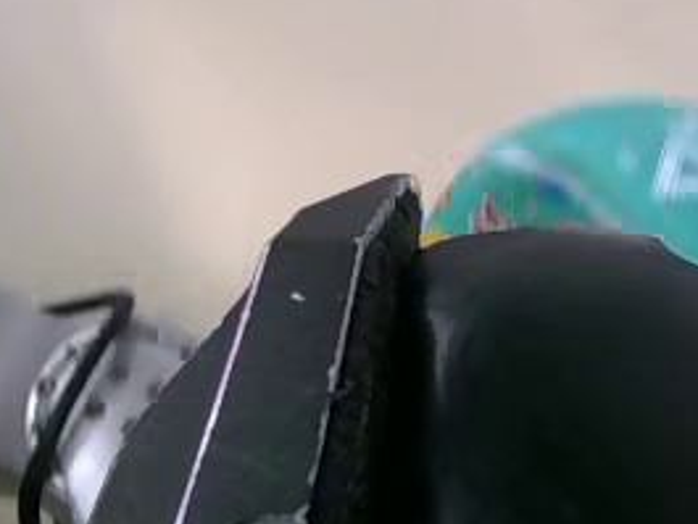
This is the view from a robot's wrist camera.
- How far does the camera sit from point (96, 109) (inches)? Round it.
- around 22 in
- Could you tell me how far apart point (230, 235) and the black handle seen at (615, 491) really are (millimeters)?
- around 431 mm
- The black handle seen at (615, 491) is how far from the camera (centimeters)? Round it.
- around 7 cm
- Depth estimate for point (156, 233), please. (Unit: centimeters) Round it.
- around 50 cm
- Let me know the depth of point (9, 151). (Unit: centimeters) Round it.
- around 55 cm
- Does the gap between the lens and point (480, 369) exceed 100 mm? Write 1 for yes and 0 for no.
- 0
